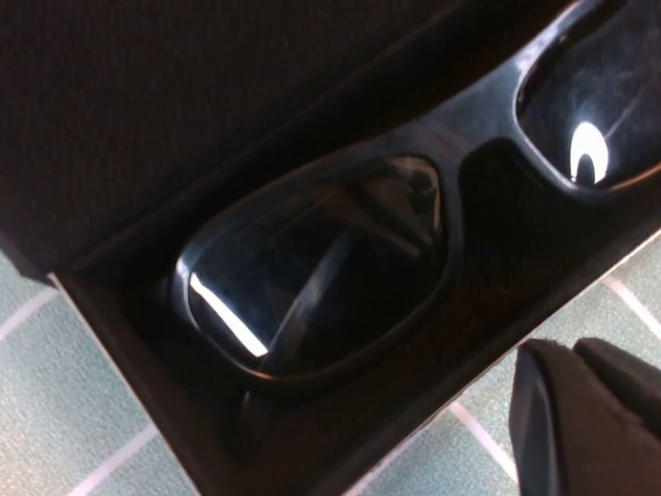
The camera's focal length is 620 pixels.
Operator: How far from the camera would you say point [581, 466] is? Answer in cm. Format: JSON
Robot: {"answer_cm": 6.8}
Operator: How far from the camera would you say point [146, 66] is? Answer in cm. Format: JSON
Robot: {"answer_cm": 11.4}
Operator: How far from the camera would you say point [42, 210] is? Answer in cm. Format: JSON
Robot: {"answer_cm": 11.4}
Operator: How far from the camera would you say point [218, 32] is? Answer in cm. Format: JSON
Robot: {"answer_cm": 11.5}
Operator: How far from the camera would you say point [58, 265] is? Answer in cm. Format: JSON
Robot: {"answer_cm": 11.6}
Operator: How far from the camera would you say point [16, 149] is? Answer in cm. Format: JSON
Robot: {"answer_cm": 11.2}
